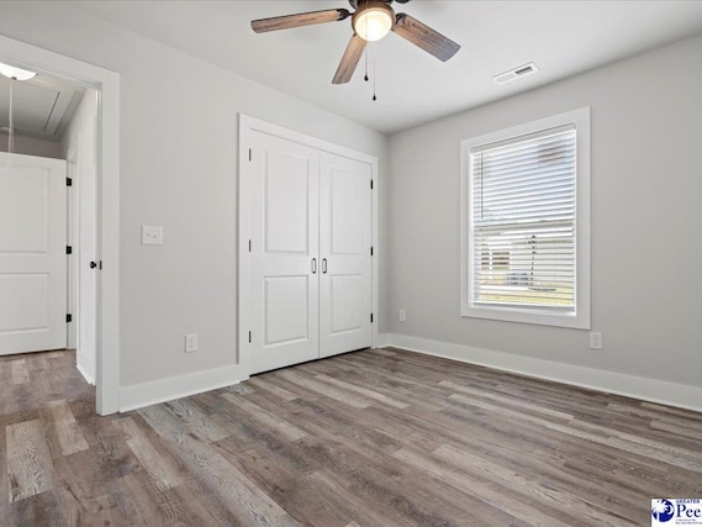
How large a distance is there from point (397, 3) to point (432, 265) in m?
2.53

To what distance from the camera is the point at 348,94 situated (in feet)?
11.2

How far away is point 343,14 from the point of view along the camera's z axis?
1.98 metres

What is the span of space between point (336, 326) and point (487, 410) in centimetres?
181

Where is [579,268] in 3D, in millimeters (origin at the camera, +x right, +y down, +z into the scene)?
(1845, 40, 3068)

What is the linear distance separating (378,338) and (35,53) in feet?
12.3

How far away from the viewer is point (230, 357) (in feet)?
9.79

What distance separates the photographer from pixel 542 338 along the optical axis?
3.26 m

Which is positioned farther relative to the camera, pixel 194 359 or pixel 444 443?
pixel 194 359

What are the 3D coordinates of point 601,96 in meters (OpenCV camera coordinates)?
(1.95, -1.30, 2.95)

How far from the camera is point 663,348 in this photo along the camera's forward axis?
2.69m

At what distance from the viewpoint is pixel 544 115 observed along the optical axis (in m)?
3.26

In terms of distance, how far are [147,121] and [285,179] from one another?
1226 mm

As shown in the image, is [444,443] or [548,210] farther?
[548,210]

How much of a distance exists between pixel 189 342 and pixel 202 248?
713 mm

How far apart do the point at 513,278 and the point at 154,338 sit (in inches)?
120

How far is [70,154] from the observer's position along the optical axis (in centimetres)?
395

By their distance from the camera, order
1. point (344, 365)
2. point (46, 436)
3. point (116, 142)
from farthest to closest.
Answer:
point (344, 365)
point (116, 142)
point (46, 436)

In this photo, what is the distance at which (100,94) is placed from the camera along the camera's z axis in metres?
2.34

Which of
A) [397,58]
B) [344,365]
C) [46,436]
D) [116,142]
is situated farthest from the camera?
[344,365]

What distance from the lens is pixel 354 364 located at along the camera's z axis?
361 cm

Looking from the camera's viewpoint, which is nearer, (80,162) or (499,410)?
(499,410)

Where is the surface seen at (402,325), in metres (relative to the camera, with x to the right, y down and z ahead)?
(0.60, 0.72, 4.35)
